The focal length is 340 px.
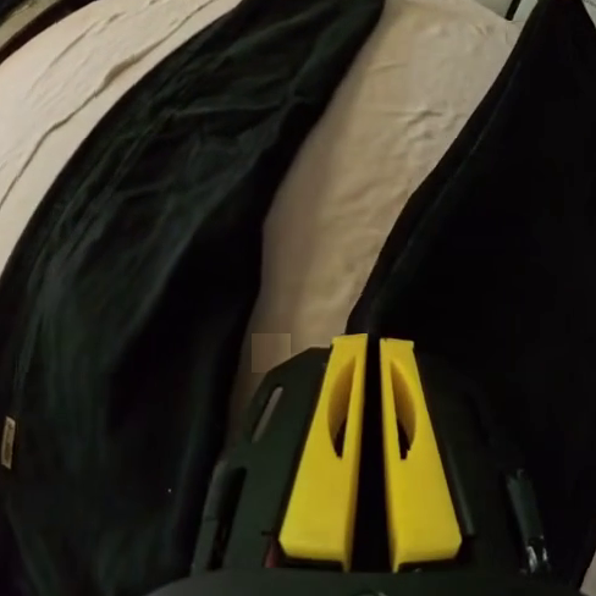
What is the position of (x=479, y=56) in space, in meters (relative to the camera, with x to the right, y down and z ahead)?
(0.242, -0.369, 0.393)

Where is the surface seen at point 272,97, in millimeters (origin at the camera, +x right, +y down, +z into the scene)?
(-35, -217, 345)

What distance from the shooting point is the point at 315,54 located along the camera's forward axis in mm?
380

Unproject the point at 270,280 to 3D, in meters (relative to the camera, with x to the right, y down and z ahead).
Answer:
(-0.022, -0.014, 0.272)

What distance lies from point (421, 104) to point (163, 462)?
0.426 m

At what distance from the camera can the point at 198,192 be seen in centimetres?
29.6

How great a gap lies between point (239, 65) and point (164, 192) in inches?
8.04

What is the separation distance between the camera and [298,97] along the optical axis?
33.7 cm

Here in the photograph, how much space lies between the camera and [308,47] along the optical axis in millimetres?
390

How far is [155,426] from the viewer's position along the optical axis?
21.9 cm

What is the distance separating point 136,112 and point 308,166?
0.226 m

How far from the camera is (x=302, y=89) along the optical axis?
343 millimetres

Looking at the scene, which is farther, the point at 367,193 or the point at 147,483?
the point at 367,193

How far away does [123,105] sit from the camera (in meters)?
0.364

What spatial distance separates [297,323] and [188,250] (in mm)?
97

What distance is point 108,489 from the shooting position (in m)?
0.203

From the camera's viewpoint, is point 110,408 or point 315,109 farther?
point 315,109

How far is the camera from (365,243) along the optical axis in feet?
0.922

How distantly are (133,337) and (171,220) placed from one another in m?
0.108

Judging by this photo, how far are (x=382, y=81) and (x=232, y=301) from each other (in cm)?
31.9
